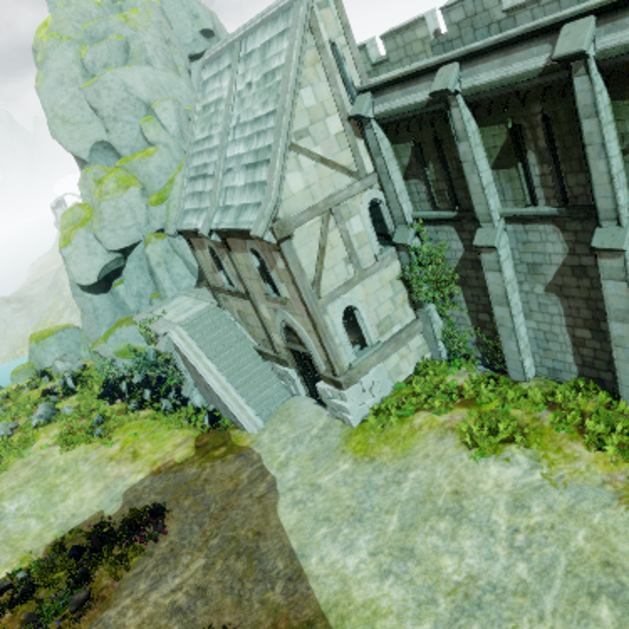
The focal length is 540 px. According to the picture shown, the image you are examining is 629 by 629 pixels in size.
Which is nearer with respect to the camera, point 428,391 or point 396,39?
point 428,391

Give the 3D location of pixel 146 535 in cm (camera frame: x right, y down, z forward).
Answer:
(-541, 716, 1824)

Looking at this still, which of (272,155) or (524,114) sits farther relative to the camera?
(272,155)

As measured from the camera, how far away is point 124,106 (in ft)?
94.9

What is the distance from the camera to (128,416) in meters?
25.6

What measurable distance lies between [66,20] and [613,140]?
30047 mm

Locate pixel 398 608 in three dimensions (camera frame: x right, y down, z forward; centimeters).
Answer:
(191, 654, 1225)

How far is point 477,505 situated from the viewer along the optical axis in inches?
538

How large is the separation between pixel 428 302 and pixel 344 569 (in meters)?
9.23

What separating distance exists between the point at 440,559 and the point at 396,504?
2289 mm

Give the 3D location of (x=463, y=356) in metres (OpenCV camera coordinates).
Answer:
(5.49, 1.49, 19.39)

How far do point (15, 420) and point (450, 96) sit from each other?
26.9 meters

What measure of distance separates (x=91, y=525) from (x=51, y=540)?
5.97ft

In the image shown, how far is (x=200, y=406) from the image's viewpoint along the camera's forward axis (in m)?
24.9

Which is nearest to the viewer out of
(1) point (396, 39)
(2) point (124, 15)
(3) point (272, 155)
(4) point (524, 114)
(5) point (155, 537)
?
(4) point (524, 114)

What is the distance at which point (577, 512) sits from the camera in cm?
1199

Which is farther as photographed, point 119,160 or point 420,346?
point 119,160

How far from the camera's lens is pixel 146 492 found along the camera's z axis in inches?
809

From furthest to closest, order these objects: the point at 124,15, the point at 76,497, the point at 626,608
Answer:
the point at 124,15 > the point at 76,497 > the point at 626,608

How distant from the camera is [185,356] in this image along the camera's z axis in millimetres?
23198

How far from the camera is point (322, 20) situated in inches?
642

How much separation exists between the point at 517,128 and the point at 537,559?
1024cm

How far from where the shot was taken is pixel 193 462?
830 inches
